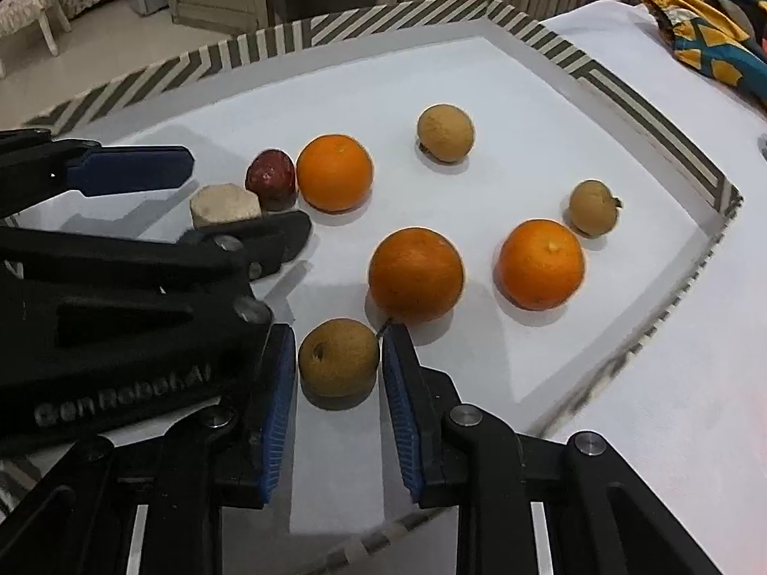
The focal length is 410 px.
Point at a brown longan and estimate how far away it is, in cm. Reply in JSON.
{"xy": [338, 356], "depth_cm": 11.2}
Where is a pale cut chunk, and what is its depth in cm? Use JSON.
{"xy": [225, 204], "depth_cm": 15.0}
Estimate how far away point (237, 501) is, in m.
0.064
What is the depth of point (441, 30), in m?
0.259
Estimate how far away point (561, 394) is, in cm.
12.3
